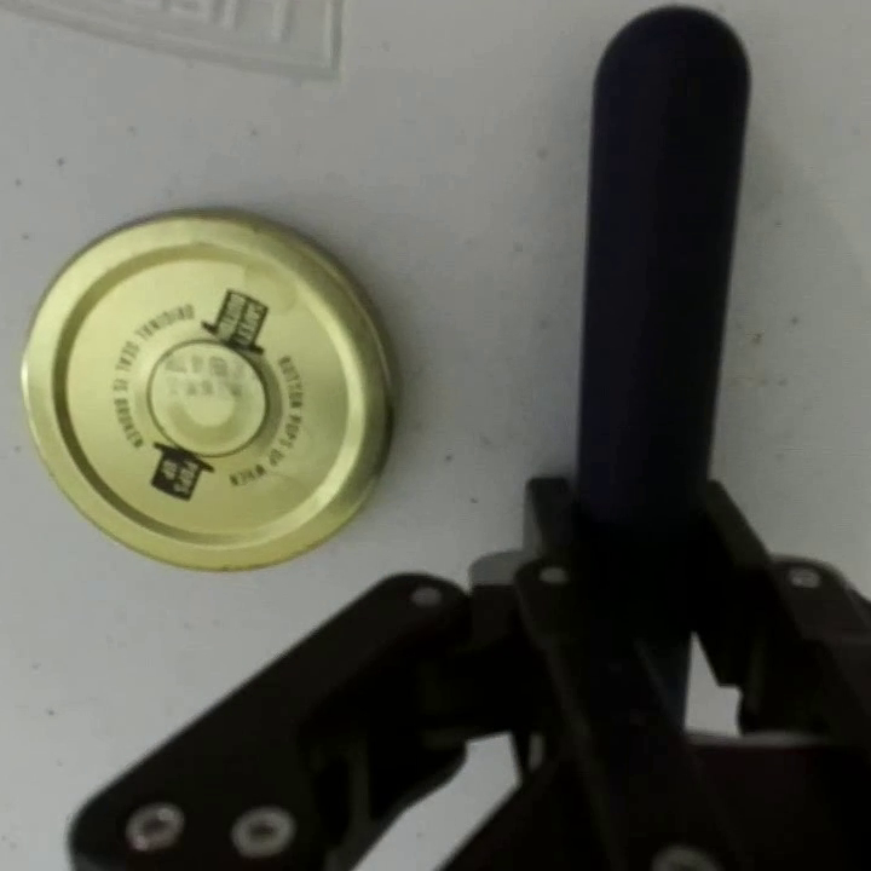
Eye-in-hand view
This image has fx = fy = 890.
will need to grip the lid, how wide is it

About 2.6 in across.

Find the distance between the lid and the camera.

Looks like 6.2 in.

